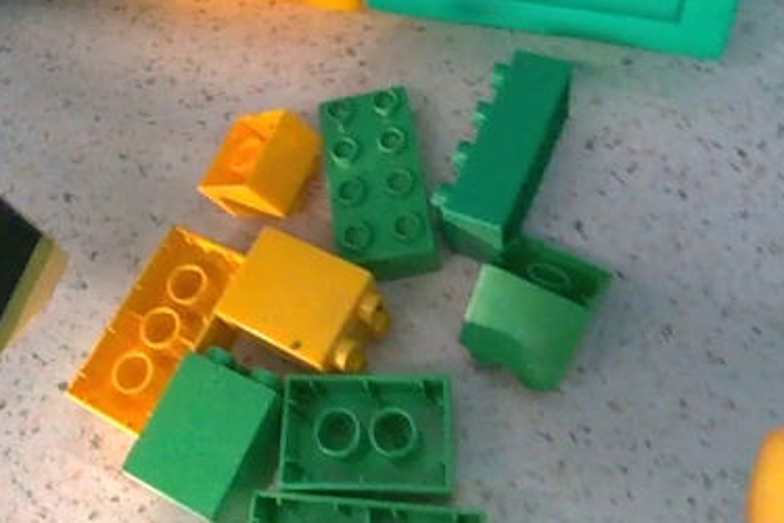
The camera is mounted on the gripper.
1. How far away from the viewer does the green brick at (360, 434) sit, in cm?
Around 22.9 cm.
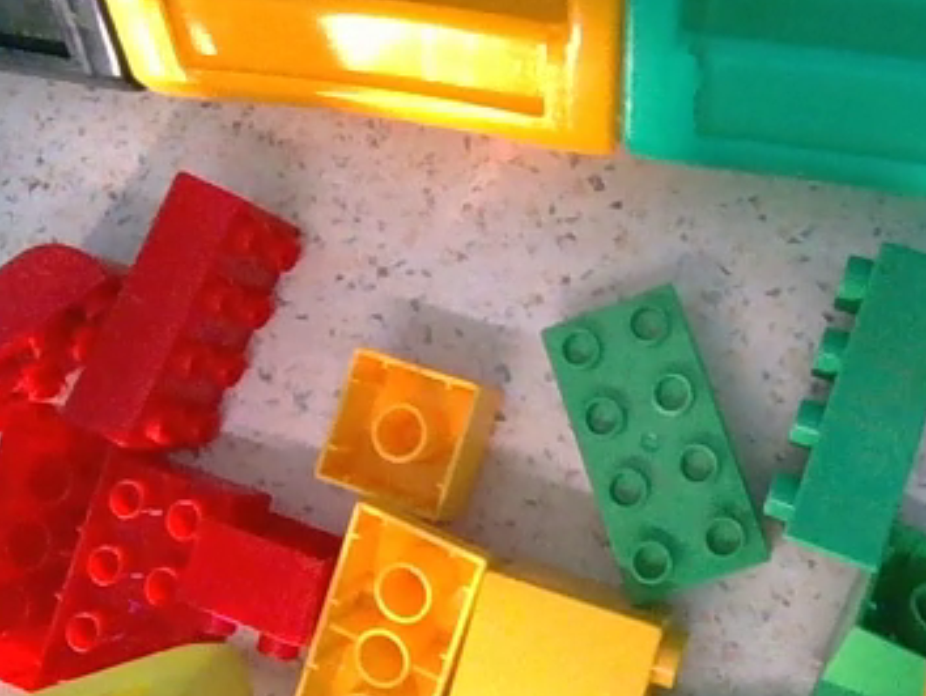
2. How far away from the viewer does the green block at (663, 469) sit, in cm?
Around 22.1 cm.
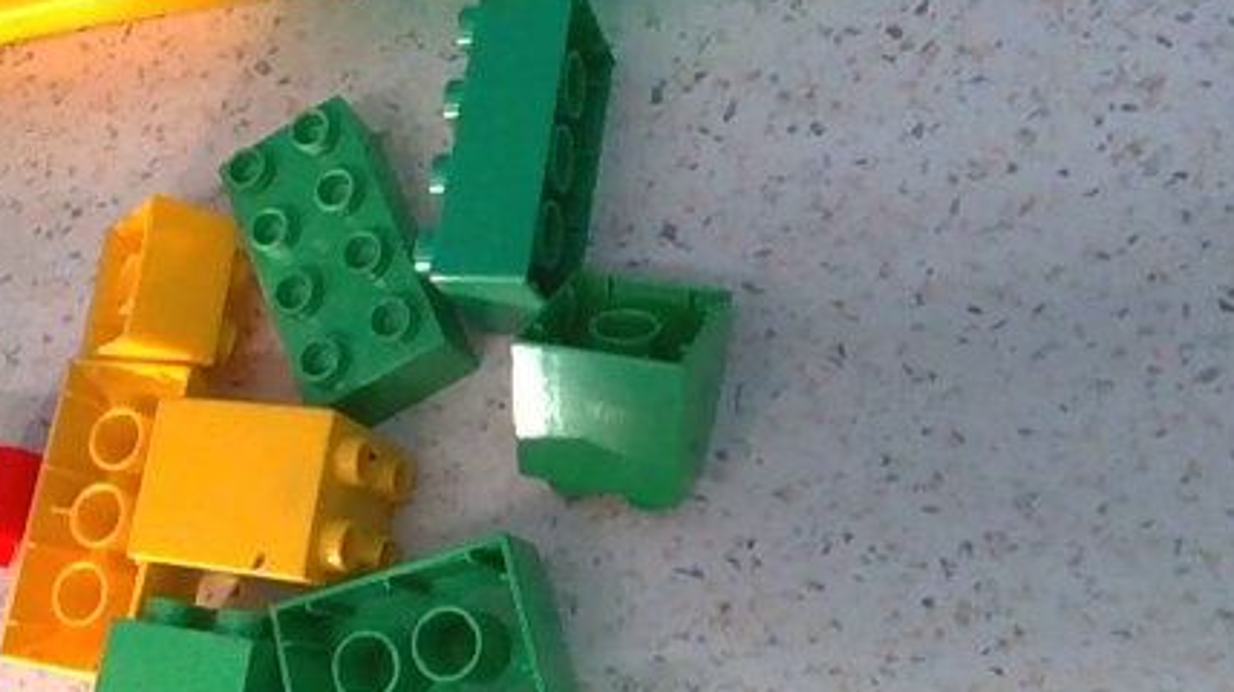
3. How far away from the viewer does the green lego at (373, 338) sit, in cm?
Around 22.1 cm.
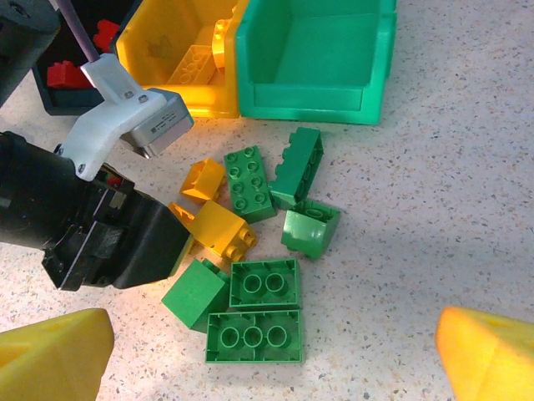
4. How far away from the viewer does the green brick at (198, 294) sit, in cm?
Around 22.4 cm.
